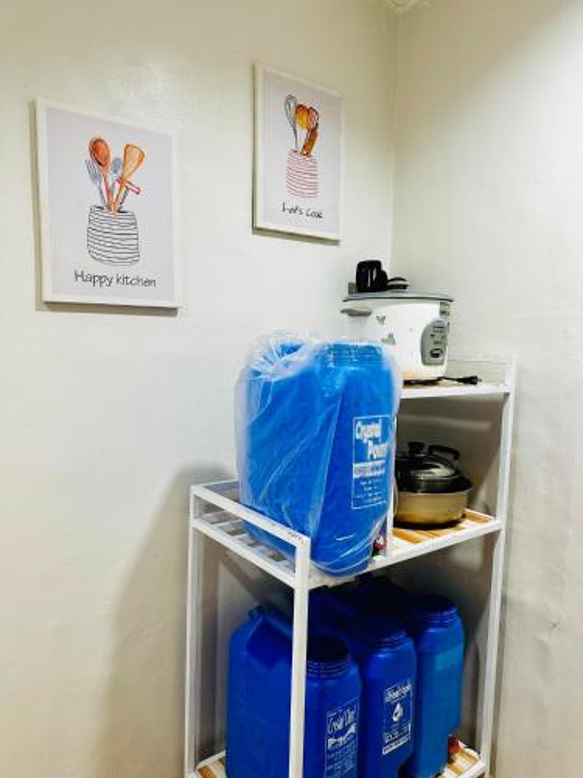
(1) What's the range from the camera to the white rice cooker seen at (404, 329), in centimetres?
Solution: 145.0 cm, roughly.
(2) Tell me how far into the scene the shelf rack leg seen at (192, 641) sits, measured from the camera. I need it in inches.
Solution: Roughly 58.3 in from the viewpoint.
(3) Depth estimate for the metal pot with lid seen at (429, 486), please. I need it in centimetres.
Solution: The camera is 145.8 cm from the metal pot with lid seen at (429, 486).
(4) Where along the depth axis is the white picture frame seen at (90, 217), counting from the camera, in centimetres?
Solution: Approximately 135.0 cm.
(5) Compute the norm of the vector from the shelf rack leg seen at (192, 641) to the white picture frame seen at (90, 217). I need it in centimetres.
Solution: The distance is about 93.0 cm.
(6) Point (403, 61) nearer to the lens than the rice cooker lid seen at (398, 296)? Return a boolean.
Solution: False
